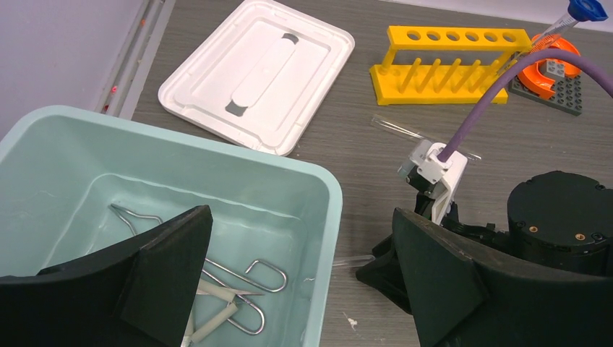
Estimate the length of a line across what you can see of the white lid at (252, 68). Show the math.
Real size ≈ 22.0 cm
Edges: (205, 40), (317, 107)
Size in pixels = sqrt((317 - 205)^2 + (107 - 40)^2) = 131 px
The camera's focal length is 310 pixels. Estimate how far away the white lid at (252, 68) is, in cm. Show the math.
Depth = focal length * real size / size in pixels = 310 * 22.0 / 131 = 52.1 cm
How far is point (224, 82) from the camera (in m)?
0.489
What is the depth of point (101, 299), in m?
0.069
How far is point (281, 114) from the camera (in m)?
0.473
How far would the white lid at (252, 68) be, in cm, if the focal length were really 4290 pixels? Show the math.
Depth = focal length * real size / size in pixels = 4290 * 22.0 / 131 = 720.5 cm
